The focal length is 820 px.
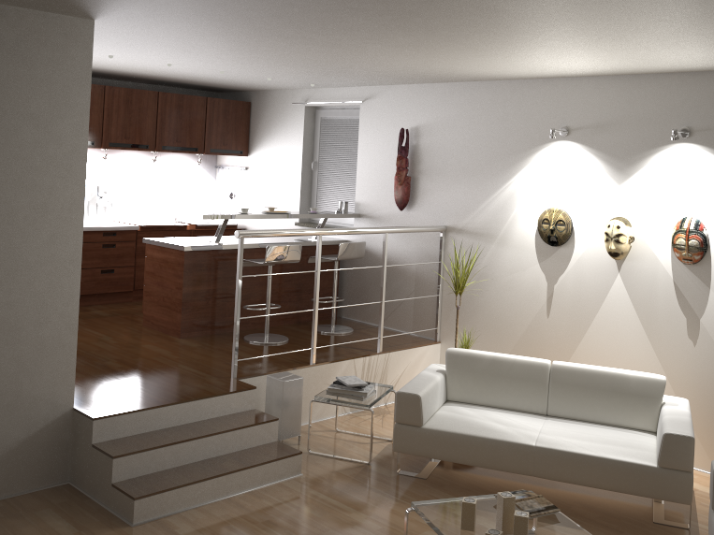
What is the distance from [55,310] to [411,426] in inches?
90.8

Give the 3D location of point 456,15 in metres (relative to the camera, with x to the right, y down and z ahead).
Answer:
(0.51, -1.29, 4.07)

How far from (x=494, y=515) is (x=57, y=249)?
286 centimetres

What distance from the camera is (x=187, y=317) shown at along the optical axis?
7.12m

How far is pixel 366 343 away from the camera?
7.31 m

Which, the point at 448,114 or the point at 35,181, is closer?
the point at 35,181

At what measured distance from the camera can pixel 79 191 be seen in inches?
193

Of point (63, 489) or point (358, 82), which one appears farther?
point (358, 82)

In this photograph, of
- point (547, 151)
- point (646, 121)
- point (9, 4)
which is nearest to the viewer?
point (9, 4)

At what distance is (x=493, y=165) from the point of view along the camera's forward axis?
7027 millimetres

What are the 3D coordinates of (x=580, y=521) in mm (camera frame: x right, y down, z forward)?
(1302, 1462, 5027)

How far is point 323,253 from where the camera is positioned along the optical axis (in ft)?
26.7

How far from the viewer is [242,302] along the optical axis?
7.52 meters

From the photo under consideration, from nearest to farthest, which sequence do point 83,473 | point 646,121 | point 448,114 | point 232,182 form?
1. point 83,473
2. point 646,121
3. point 448,114
4. point 232,182

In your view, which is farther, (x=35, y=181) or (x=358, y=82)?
(x=358, y=82)

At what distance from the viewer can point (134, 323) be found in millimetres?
7617

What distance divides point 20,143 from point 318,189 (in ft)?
14.7

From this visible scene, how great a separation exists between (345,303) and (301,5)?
15.5ft

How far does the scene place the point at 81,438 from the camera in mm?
5022

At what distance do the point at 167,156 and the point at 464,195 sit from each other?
385 cm

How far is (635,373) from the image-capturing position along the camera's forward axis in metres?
5.55

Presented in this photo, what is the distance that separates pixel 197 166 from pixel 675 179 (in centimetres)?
567

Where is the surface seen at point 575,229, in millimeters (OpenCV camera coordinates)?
(1725, -306, 6523)
